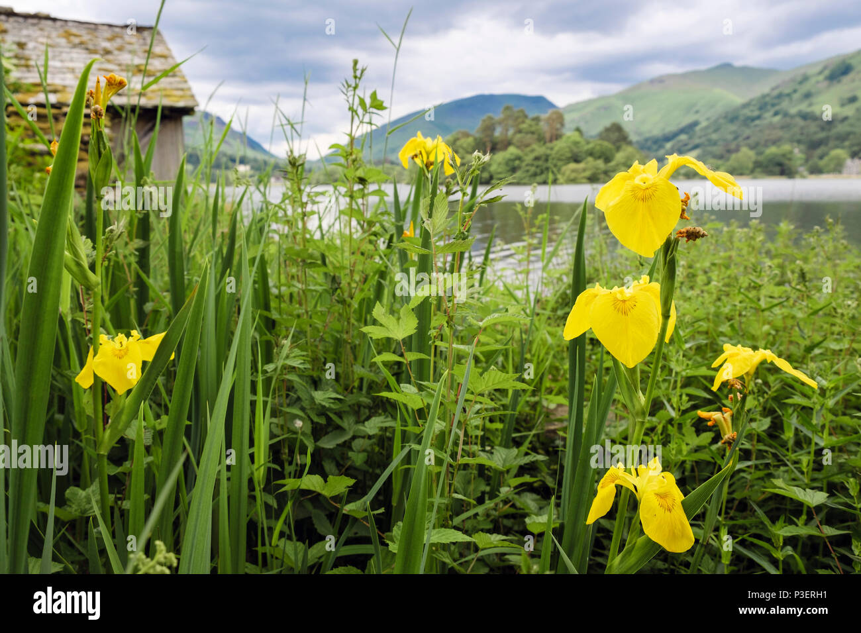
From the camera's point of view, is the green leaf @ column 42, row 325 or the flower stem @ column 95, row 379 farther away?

The flower stem

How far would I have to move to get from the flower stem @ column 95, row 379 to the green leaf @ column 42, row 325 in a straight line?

0.148 meters

